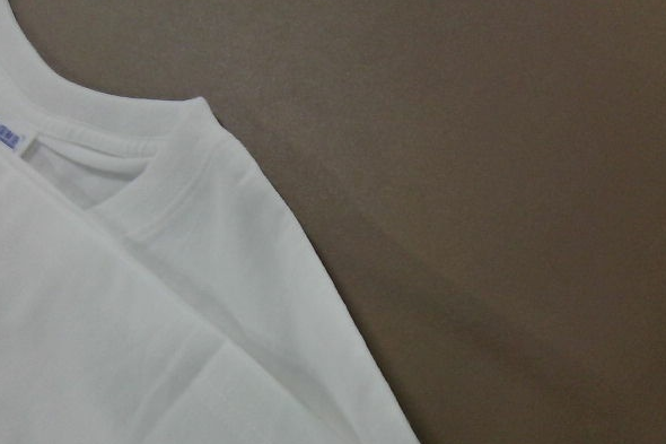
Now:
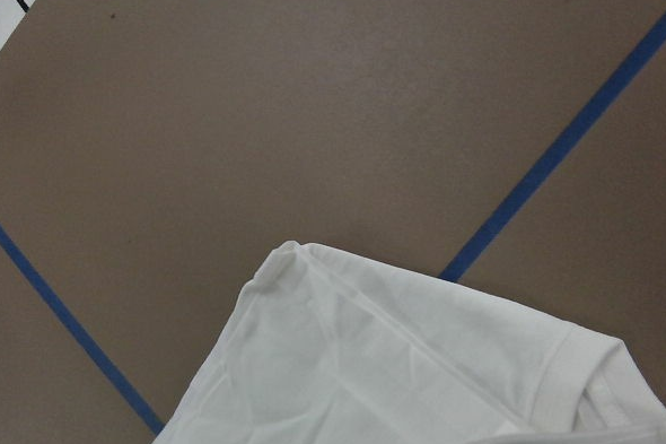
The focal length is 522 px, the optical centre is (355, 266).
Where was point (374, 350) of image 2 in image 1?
out of view
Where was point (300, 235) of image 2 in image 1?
out of view
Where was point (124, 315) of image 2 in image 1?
out of view
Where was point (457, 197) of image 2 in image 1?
out of view
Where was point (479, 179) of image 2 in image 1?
out of view
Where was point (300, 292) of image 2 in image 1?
out of view
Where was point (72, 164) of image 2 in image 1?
out of view
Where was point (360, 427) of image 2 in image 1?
out of view
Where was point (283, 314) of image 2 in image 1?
out of view
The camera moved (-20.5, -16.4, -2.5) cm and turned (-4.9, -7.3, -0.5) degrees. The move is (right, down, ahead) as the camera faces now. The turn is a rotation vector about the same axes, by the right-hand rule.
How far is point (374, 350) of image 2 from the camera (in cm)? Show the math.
Match in image 1: out of view, so can't triangulate
Depth ≈ 30.2 cm
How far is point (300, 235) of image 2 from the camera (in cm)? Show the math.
Match in image 1: out of view, so can't triangulate
Depth ≈ 32.8 cm
